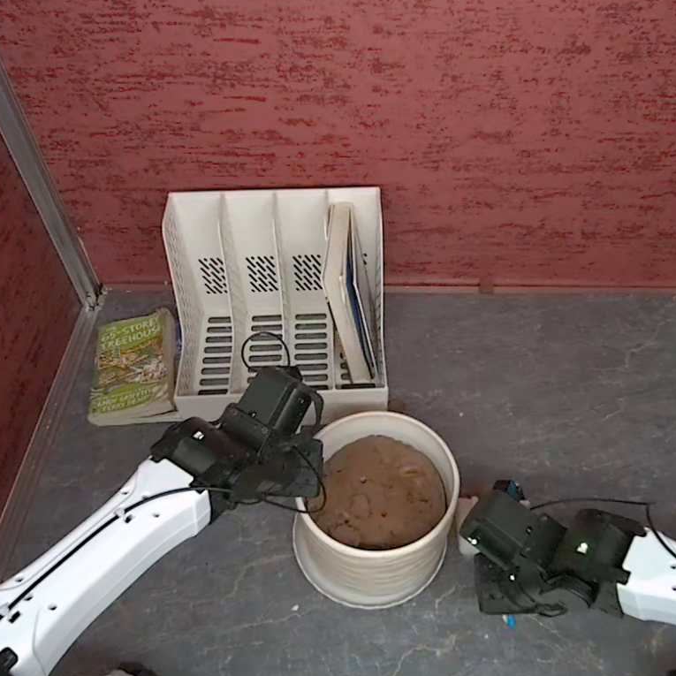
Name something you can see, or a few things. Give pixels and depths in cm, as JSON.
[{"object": "book in file rack", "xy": [347, 270], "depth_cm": 91.6}, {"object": "green paperback book", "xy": [133, 368], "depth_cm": 106.5}]
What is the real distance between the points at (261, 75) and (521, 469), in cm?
71.2
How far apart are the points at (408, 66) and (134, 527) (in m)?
0.738
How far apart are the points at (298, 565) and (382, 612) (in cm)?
12.9
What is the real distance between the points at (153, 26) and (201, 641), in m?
0.831
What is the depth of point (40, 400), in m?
1.114
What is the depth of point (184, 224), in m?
1.032
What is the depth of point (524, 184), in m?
1.085
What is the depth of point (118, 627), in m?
0.844
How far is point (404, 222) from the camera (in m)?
1.146
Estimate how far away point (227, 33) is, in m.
0.888
